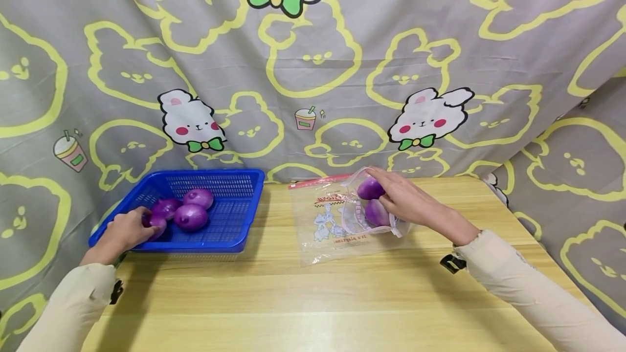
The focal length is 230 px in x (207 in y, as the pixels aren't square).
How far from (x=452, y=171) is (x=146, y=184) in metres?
0.904

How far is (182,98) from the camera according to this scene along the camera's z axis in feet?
1.743

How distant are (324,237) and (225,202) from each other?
0.325m

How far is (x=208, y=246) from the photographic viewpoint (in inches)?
18.37

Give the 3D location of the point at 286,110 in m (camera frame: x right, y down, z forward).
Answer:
(-0.066, -0.185, 0.568)

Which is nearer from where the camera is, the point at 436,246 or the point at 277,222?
the point at 436,246

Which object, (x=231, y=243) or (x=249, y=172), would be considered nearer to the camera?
(x=231, y=243)

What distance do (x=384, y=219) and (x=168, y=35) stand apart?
1.976ft

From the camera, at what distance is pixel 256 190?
1.903ft

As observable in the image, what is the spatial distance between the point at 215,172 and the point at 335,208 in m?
0.363

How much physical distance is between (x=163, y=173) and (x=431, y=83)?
2.481 ft

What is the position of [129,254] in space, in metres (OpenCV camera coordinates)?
(-0.458, 0.216, 0.570)

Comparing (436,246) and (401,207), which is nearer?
(401,207)

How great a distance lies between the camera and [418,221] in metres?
0.382

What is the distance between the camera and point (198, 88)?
1.579ft

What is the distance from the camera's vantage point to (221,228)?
0.611m

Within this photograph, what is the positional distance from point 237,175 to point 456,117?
2.019 ft

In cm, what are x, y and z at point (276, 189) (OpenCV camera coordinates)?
(-11.7, 4.5, 72.1)

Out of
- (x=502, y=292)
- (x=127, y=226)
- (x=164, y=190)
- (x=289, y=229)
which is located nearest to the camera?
(x=502, y=292)

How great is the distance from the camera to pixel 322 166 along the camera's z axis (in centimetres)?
70.2

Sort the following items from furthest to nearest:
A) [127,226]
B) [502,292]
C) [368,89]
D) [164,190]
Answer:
[164,190] → [368,89] → [127,226] → [502,292]

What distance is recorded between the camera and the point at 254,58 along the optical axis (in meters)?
0.477

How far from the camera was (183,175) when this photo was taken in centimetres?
66.5
